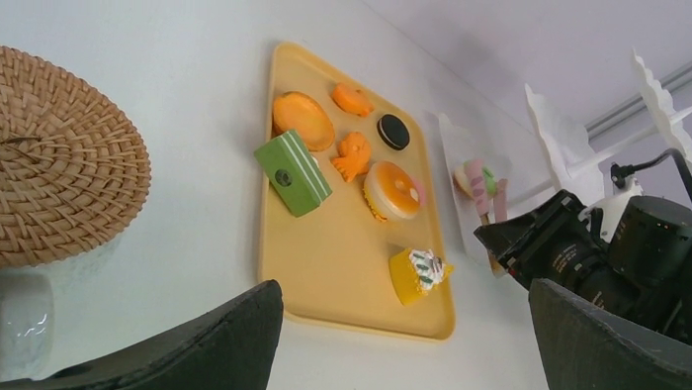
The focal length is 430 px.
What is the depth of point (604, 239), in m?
0.418
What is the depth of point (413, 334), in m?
0.415
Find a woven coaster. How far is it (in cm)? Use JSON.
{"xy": [68, 157], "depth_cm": 17.5}
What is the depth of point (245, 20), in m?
0.433
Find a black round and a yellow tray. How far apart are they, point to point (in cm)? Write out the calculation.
Black round: at (391, 129), depth ~ 52.4 cm
Yellow tray: at (328, 247), depth ~ 38.3 cm
Offset in the image plane ~ 15.2 cm
Depth offset = 52.4 - 38.3 = 14.1 cm
Total distance = sqrt(offset in the image plane**2 + depth offset**2) = sqrt(15.2**2 + 14.1**2) = 20.7 cm
